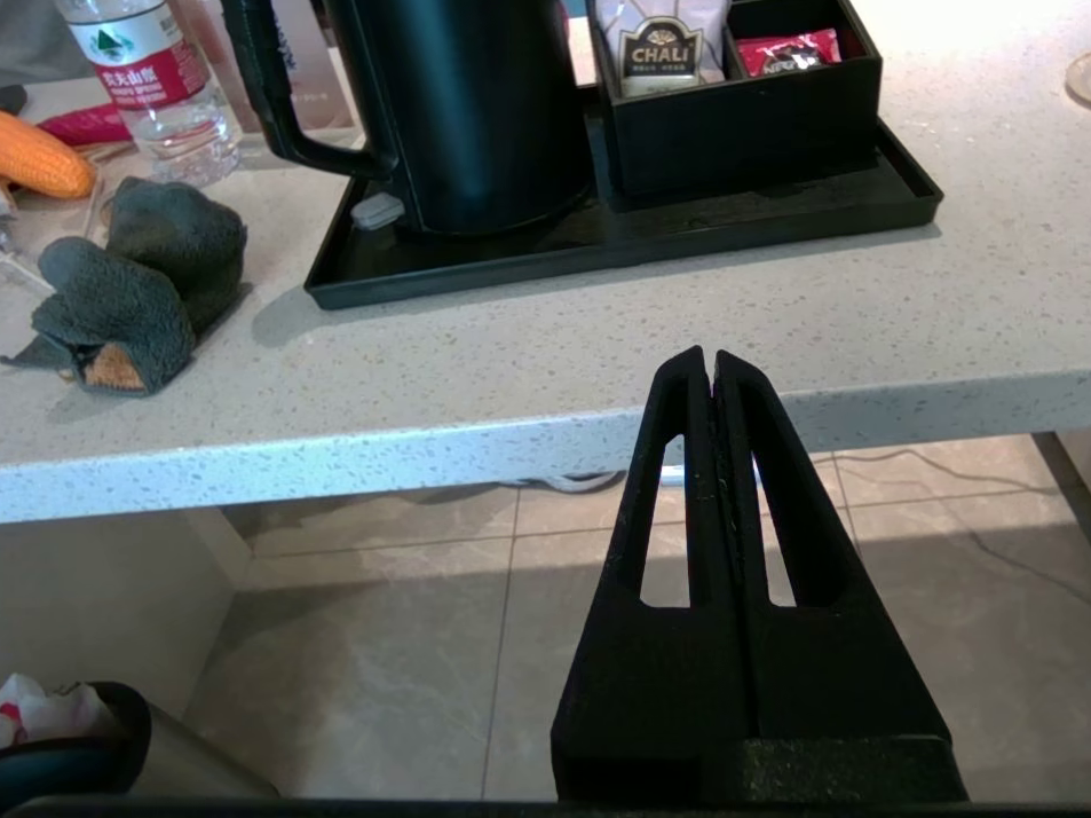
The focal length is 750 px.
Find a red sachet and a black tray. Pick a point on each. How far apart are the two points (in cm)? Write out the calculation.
Red sachet: at (809, 48), depth ≈ 49.8 cm
Black tray: at (870, 195), depth ≈ 45.5 cm
Difference across the image ≈ 11.3 cm
Depth difference = 49.8 − 45.5 = 4.3 cm
Total distance = √(difference across the image² + depth difference²) = √(11.3² + 4.3²) = 12.1 cm
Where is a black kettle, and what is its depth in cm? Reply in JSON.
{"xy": [458, 65], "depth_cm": 40.4}
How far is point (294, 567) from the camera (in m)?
1.430
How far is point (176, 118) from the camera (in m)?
0.571
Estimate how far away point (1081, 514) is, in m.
1.314
